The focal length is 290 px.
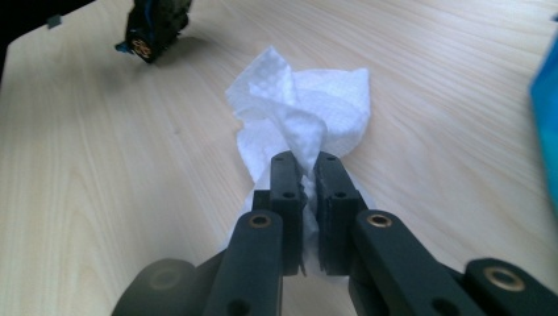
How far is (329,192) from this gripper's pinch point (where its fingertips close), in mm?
35

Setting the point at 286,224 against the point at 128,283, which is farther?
the point at 128,283

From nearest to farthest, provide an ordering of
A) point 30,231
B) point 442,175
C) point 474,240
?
point 474,240, point 442,175, point 30,231

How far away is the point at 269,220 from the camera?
2.73 inches

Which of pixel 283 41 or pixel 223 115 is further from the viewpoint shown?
pixel 283 41

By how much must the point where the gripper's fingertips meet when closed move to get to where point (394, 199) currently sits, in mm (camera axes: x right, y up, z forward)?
(46, -13, 24)

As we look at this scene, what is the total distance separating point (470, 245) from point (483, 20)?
17.1 centimetres

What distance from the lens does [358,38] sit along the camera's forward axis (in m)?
0.22

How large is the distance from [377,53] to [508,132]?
9.9 cm

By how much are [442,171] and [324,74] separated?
0.318 feet

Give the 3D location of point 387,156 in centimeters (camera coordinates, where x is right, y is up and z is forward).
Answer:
(5.8, 0.1, 15.2)

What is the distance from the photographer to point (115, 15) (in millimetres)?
394

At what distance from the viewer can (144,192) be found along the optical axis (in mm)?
176

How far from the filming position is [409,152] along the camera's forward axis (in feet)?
0.49

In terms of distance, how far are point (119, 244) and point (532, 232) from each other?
0.20 meters

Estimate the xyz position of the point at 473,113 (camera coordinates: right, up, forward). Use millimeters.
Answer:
(106, 24, 155)

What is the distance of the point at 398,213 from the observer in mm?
132

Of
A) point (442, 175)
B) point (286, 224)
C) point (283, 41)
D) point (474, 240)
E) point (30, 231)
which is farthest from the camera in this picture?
point (283, 41)

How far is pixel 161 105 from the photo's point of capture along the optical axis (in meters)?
0.23

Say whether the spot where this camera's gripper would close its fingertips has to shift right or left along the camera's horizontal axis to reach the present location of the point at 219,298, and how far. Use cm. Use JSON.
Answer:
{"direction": "left", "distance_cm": 1.9}

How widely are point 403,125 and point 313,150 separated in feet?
0.27

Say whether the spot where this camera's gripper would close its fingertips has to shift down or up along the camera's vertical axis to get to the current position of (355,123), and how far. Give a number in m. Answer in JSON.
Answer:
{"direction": "up", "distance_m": 0.024}

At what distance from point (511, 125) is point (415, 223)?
0.08 m

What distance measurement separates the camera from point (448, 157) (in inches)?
5.63

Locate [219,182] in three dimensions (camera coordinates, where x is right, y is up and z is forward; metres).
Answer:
(-0.035, -0.015, 0.168)

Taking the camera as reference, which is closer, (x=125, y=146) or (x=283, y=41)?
(x=125, y=146)

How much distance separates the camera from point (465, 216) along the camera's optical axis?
124mm
